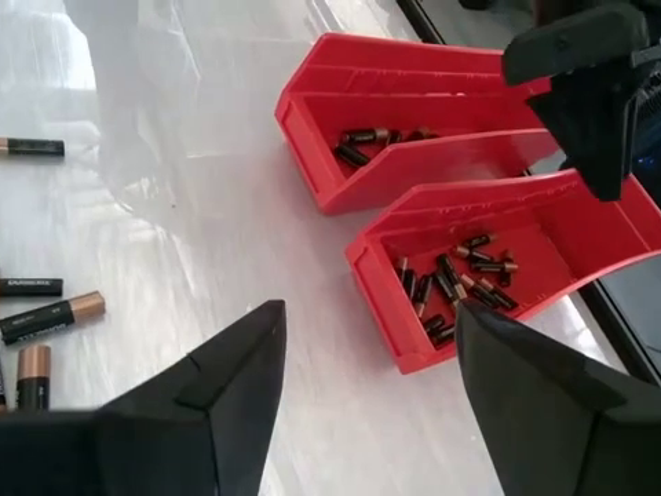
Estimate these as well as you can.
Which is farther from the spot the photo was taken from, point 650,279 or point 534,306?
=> Point 650,279.
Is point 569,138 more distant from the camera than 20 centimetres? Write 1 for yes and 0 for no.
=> 1
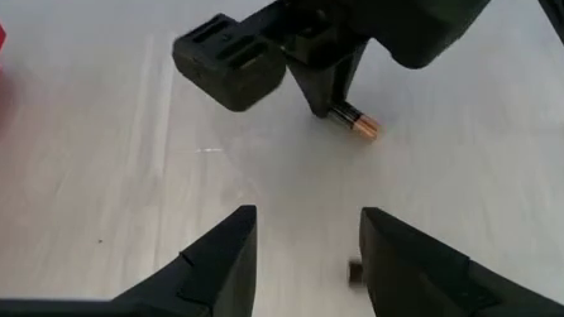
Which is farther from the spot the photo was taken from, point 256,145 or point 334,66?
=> Point 256,145.
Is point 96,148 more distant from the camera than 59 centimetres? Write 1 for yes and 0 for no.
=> 0
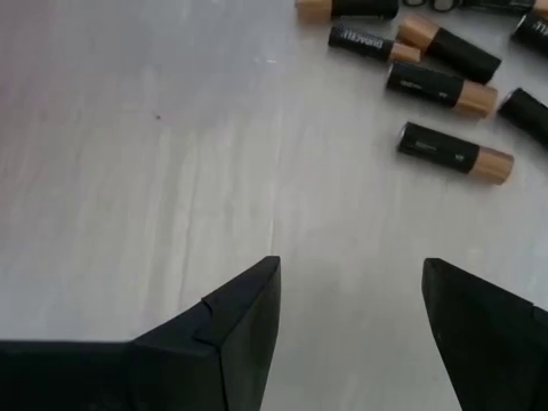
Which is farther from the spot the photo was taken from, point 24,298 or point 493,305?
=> Point 24,298.
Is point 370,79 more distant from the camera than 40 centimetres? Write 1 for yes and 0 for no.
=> 0
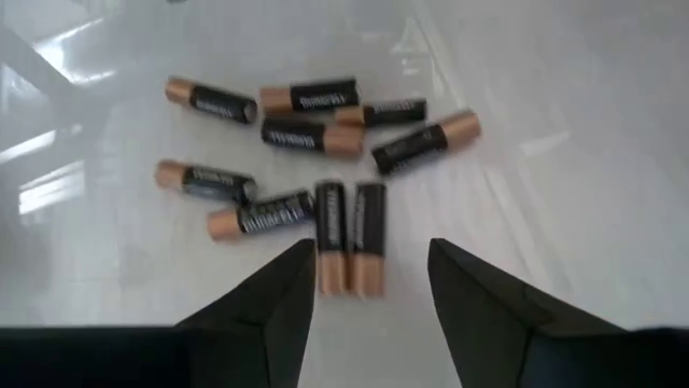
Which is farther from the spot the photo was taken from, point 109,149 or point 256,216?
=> Point 109,149.
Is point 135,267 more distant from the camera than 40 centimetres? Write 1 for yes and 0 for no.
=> 0
